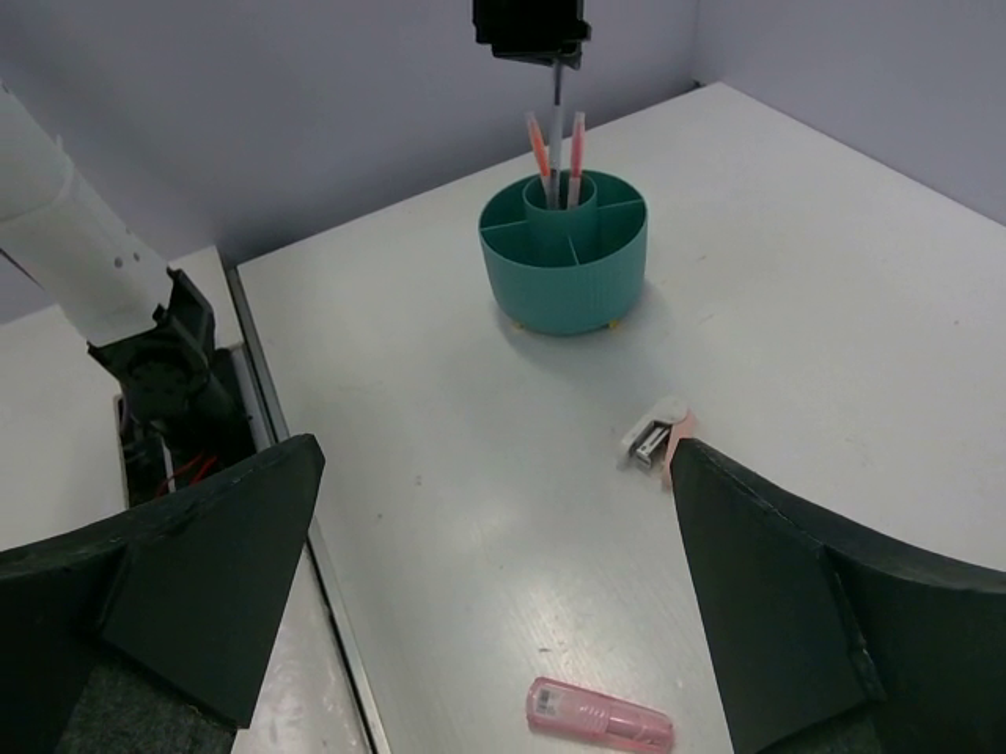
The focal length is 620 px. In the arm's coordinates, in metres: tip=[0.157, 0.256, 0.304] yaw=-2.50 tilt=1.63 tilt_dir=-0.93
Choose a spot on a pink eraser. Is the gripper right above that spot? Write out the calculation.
Pink eraser: pixel (568, 710)
Spot straight below the gripper: (573, 740)
Offset right in the picture ≈ -0.002 m
Offset up in the picture ≈ 0.015 m
Picture right, in the arm's axes = (cos(yaw), sin(yaw)) = (cos(-2.50), sin(-2.50)) = (-0.801, -0.598)
Picture up, in the arm's axes = (-sin(yaw), cos(yaw)) = (0.598, -0.801)
Move = offset right · picture right + offset up · picture up = -0.002 · (-0.801, -0.598) + 0.015 · (0.598, -0.801) = (0.011, -0.011) m
Target = tip + move = (0.157, 0.256) + (0.011, -0.011) = (0.168, 0.245) m
Length of the move = √(0.011² + (-0.011)²) = 0.016 m
Lined up (within 0.02 m)? 0.016 < 0.02, so yes
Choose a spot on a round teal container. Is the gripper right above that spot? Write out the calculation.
Round teal container: pixel (568, 267)
Spot straight below the gripper: (573, 740)
Offset right in the picture ≈ 0.019 m
Offset up in the picture ≈ 0.351 m
Picture right, in the arm's axes = (cos(yaw), sin(yaw)) = (cos(-2.50), sin(-2.50)) = (-0.801, -0.598)
Picture up, in the arm's axes = (-sin(yaw), cos(yaw)) = (0.598, -0.801)
Move = offset right · picture right + offset up · picture up = 0.019 · (-0.801, -0.598) + 0.351 · (0.598, -0.801) = (0.195, -0.293) m
Target = tip + move = (0.157, 0.256) + (0.195, -0.293) = (0.352, -0.037) m
Length of the move = √(0.195² + (-0.293)²) = 0.352 m
Lined up (within 0.02 m)? 0.352 ≥ 0.02, so no
